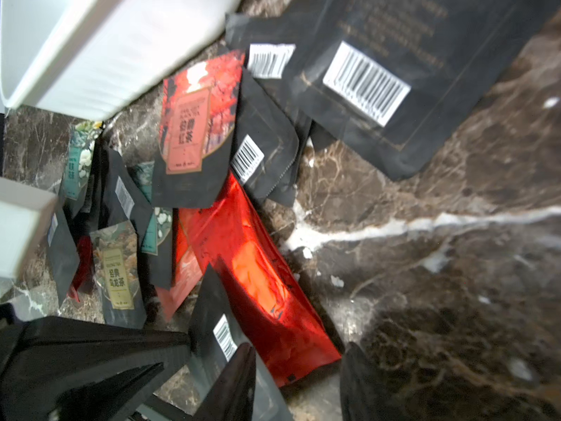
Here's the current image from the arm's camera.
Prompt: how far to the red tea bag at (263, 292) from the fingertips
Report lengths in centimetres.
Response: 2.9

